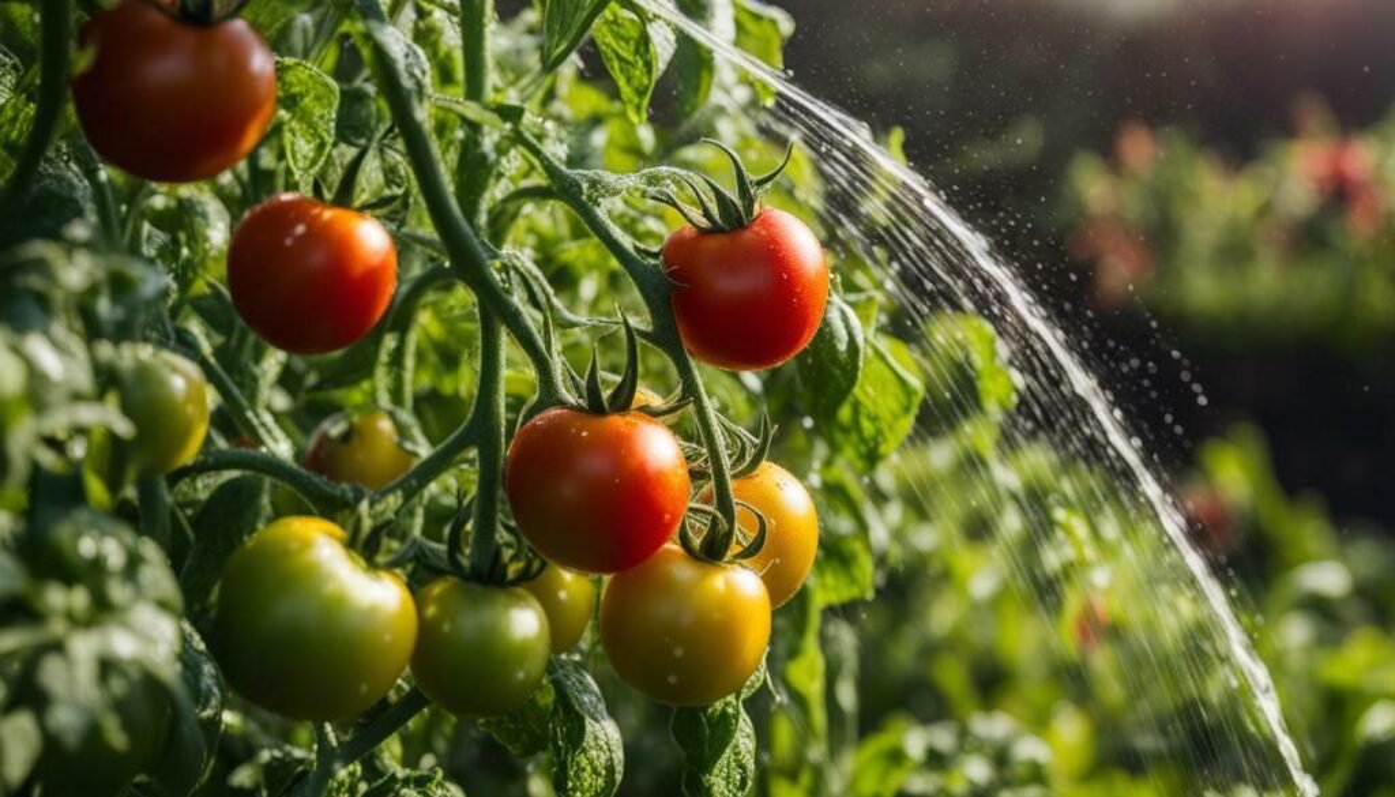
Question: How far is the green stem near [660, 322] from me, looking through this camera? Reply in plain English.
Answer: The distance from the camera to the green stem near [660, 322] is 97.3 centimetres.

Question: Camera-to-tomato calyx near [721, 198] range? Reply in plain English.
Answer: As far as I can tell, the tomato calyx near [721, 198] is 99.0 centimetres from the camera.

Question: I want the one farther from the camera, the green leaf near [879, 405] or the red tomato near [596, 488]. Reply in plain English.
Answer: In this photo, of the green leaf near [879, 405] and the red tomato near [596, 488], the more distant one is the green leaf.

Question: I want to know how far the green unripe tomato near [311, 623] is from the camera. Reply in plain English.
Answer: Along the camera's viewing axis, the green unripe tomato near [311, 623] is 90.0 centimetres out.

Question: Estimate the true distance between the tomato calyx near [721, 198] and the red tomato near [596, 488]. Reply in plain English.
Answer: The tomato calyx near [721, 198] and the red tomato near [596, 488] sit about 12.6 centimetres from each other.

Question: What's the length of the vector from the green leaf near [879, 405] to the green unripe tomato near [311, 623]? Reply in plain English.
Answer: The Euclidean distance from the green leaf near [879, 405] to the green unripe tomato near [311, 623] measures 41.4 centimetres.

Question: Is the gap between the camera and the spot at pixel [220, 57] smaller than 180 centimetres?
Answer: Yes.

